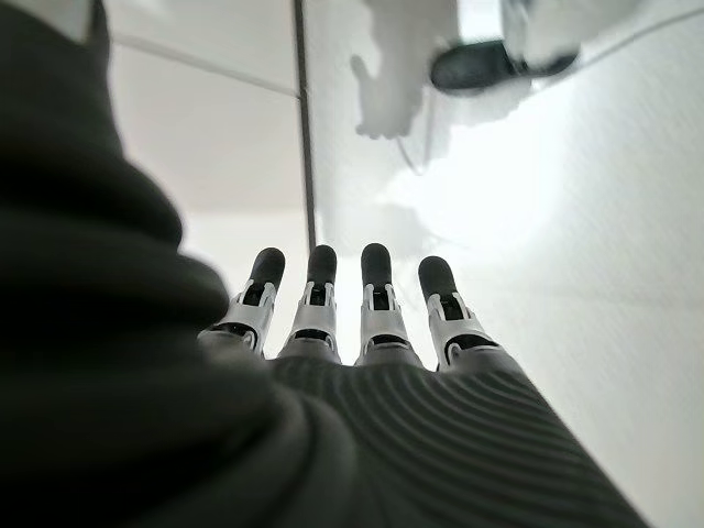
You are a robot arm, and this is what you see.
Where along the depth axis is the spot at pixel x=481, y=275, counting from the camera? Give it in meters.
Close to 0.52 m.

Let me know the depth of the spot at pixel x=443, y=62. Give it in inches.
Its depth is about 17 in.

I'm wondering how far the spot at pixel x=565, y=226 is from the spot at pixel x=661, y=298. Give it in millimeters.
It comes to 159 mm.

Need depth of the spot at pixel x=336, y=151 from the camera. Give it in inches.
Roughly 21 in.

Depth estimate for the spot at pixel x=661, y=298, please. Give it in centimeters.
43 cm or so.

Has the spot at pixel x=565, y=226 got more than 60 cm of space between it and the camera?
No

